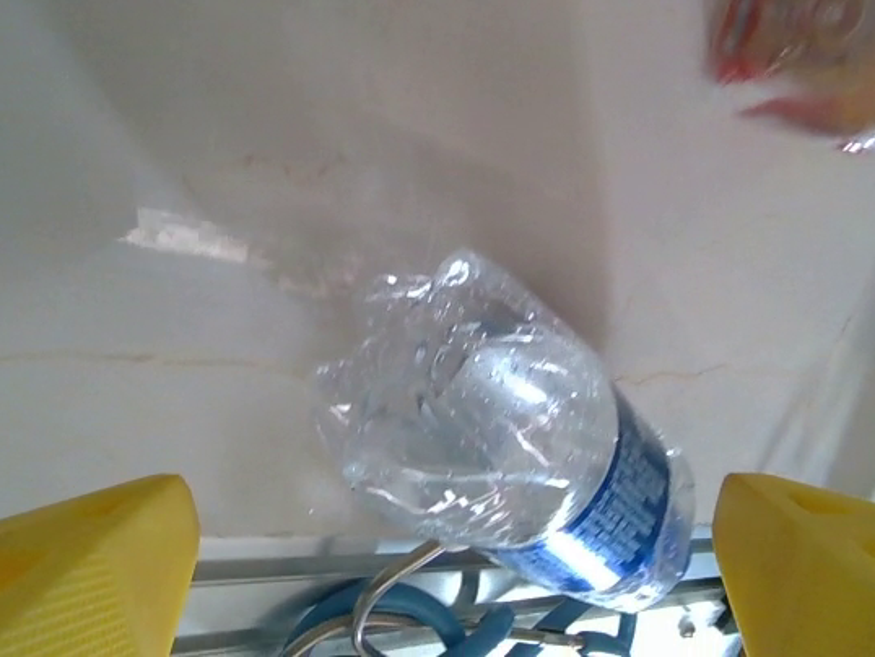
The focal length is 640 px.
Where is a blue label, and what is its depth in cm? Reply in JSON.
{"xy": [604, 547], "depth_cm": 14.8}
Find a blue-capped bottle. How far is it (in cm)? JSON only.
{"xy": [474, 420], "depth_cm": 12.7}
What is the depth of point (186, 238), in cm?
13.3
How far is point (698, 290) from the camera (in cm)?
22.4
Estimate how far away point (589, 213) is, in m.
0.183
